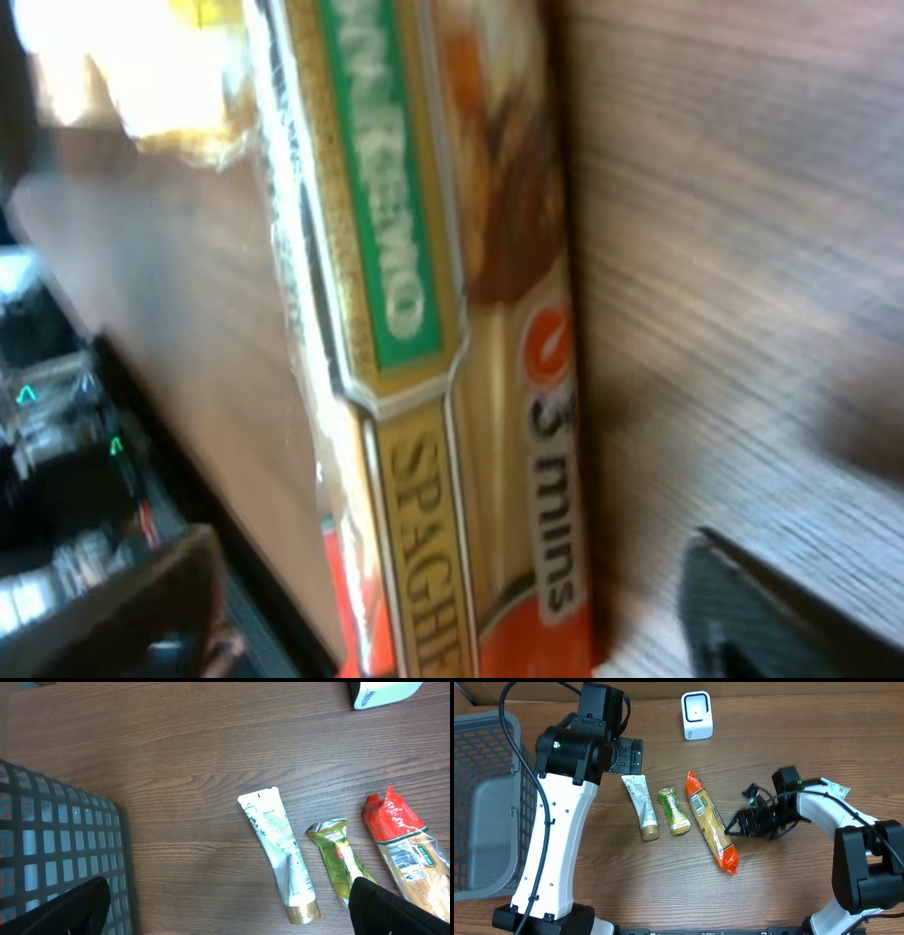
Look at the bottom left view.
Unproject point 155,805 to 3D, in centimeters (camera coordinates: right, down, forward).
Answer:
(-13.8, -0.7, 44.5)

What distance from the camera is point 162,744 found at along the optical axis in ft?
1.496

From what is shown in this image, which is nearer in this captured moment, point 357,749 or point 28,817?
point 28,817

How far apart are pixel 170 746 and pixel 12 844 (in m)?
0.299

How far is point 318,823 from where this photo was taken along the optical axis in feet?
1.180

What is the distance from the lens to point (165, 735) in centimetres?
45.7

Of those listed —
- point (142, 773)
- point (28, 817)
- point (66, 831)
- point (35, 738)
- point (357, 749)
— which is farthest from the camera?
point (35, 738)

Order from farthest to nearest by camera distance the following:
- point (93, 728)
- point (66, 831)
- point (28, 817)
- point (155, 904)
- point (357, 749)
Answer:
point (93, 728) → point (155, 904) → point (357, 749) → point (66, 831) → point (28, 817)

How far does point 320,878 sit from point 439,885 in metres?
0.150

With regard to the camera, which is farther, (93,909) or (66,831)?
(66,831)

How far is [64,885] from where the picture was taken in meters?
0.264

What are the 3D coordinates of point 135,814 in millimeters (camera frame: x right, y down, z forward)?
(-179, 11, 452)

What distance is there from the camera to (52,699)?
0.532m

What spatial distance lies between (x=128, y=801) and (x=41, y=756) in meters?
0.258

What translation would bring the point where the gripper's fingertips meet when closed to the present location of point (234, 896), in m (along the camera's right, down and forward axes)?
(0.016, 0.117, 0.299)

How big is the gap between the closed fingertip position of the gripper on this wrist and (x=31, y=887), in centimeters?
23.6

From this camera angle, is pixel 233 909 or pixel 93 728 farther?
pixel 93 728

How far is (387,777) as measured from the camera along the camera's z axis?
363 millimetres

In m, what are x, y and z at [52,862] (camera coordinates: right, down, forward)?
(-0.195, 0.061, 0.255)

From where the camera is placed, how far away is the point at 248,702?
16.81 inches

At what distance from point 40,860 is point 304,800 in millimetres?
367

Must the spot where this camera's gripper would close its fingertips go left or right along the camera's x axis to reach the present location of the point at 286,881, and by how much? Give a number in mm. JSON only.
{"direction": "right", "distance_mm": 91}

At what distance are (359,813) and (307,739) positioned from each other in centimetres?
15.0

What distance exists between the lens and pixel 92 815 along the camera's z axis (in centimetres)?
33.9

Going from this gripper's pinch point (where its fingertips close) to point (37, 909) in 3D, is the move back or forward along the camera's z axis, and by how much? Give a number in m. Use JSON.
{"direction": "back", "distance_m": 0.028}

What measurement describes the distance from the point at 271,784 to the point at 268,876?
15.8 cm

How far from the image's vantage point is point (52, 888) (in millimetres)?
248
